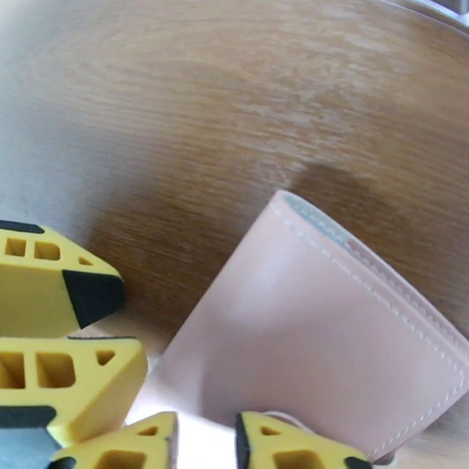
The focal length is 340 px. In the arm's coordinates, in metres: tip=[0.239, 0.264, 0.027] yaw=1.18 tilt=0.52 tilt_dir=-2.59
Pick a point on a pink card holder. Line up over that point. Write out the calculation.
Pink card holder: at (307, 329)
Spot straight below the gripper: (232, 408)
Error right in the picture ≈ 0.019 m
Error up in the picture ≈ 0.030 m
Picture right, in the arm's axes = (cos(yaw), sin(yaw)) = (cos(1.18), sin(1.18)) = (0.381, 0.925)
Picture up, in the arm's axes = (-sin(yaw), cos(yaw)) = (-0.925, 0.381)
Move = error right × picture right + error up × picture up = 0.019 × (0.381, 0.925) + 0.030 × (-0.925, 0.381) = (-0.021, 0.029) m
Target = tip + move = (0.239, 0.264) + (-0.021, 0.029) = (0.218, 0.293) m
Distance to move = √((-0.021)² + 0.029²) = 0.036 m
Lined up already (within 0.02 m)? 0.036 ≥ 0.02, so no
